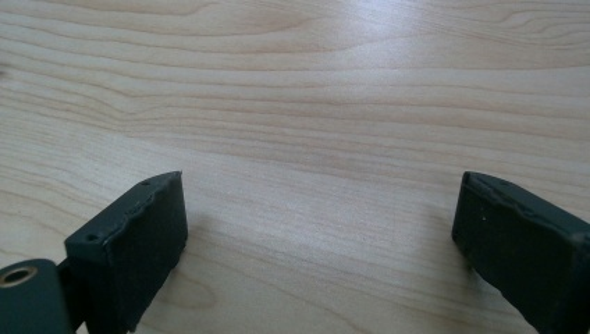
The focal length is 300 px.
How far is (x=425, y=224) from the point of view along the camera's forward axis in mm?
100

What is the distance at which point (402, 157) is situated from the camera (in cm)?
11.2

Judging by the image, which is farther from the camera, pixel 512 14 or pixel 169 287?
pixel 512 14

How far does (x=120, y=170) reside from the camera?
0.109 m

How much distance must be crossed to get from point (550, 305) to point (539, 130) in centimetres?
8.7

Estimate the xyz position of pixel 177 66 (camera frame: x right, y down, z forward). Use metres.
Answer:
(-0.051, -0.045, 0.133)

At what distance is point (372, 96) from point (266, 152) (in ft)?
0.167

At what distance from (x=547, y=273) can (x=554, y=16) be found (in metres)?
0.156

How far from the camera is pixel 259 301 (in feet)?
0.292

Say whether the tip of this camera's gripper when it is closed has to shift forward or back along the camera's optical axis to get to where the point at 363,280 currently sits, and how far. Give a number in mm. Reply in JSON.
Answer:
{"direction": "back", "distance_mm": 20}

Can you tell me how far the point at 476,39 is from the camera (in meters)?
0.142

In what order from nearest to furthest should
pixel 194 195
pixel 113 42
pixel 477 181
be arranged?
1. pixel 477 181
2. pixel 194 195
3. pixel 113 42

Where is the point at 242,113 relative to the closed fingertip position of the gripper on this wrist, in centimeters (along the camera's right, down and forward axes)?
(-2.9, -3.0, 0.9)

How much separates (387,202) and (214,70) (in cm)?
9.1

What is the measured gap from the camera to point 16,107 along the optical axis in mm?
123

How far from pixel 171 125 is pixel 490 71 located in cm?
13.8

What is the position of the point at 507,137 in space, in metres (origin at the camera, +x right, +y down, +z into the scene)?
(0.083, -0.012, 0.117)

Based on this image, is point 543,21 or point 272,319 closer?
point 272,319

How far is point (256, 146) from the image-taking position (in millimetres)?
114

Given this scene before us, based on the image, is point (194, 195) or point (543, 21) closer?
point (194, 195)

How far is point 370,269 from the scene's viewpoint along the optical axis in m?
0.093

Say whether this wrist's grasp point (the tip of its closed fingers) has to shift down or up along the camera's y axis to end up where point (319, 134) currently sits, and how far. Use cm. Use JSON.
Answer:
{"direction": "up", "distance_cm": 2.1}

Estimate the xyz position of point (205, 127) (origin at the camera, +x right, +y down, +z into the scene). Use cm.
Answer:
(-3.5, -1.6, 11.8)

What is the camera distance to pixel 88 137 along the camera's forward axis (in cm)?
11.6

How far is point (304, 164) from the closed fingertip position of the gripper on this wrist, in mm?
11

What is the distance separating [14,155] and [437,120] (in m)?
0.163

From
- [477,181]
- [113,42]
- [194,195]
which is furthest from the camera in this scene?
[113,42]
